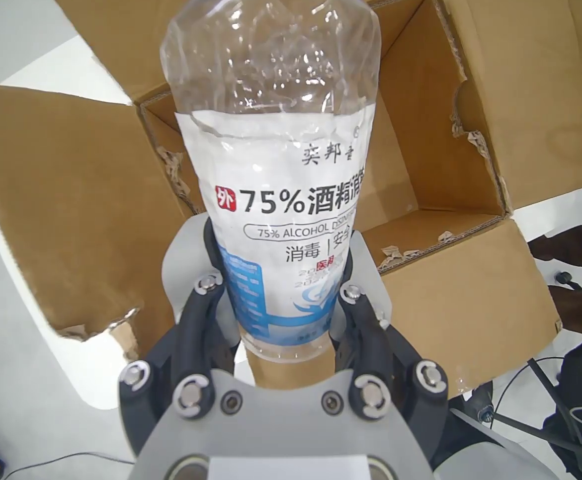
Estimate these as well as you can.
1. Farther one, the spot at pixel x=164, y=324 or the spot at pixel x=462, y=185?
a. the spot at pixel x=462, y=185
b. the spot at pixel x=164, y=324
a.
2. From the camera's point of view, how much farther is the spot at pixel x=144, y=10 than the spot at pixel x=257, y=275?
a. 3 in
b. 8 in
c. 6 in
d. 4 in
a.
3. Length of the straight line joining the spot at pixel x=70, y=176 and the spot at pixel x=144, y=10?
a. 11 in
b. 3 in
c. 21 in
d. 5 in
d.
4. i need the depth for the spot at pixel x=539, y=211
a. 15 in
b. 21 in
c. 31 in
a.
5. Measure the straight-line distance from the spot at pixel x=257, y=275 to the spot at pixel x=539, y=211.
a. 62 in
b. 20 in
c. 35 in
b.
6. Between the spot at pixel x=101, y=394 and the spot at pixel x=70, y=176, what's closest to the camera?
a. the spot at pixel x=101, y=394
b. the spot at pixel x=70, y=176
b.
